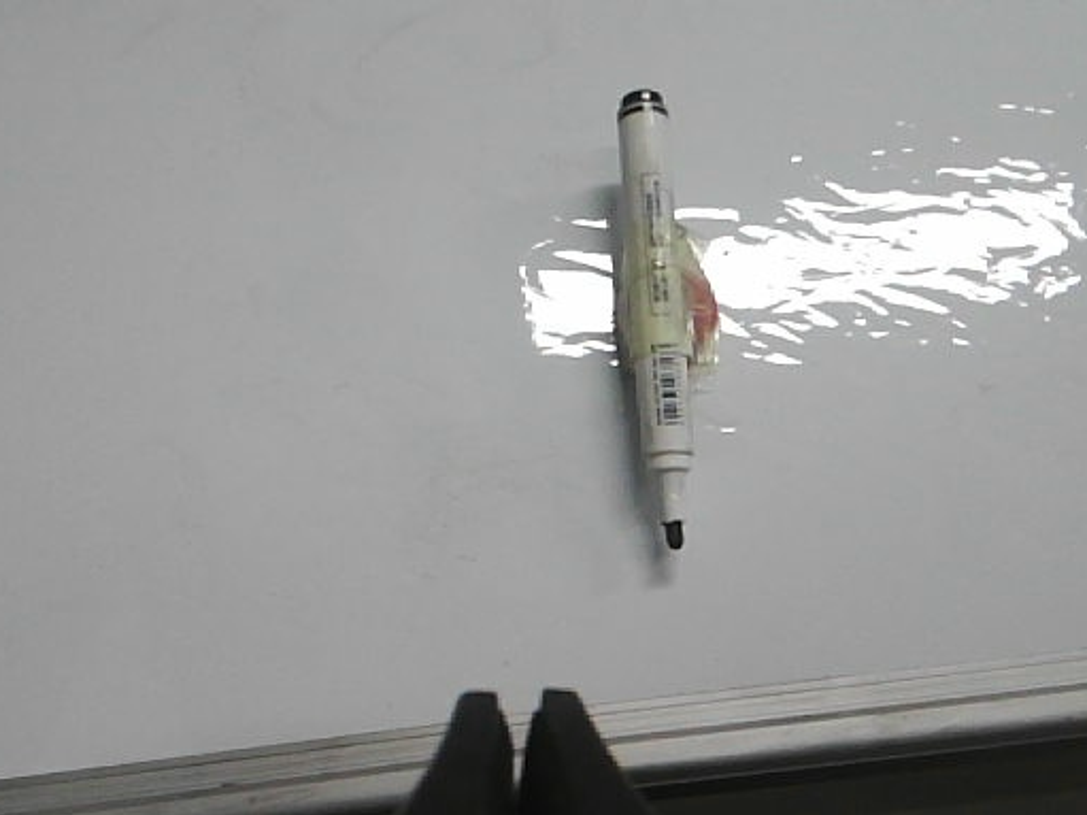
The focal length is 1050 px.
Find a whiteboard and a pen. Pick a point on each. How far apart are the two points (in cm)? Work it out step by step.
Whiteboard: pixel (232, 447), depth ≈ 31.1 cm
Pen: pixel (654, 307), depth ≈ 29.8 cm
Difference across the image ≈ 12.9 cm
Depth difference = 31.1 − 29.8 = 1.3 cm
Distance = √(difference across the image² + depth difference²) = √(12.9² + 1.3²) = 13.0 cm
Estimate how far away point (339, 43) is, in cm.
35.7
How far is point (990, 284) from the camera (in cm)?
32.7
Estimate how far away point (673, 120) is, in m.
0.346
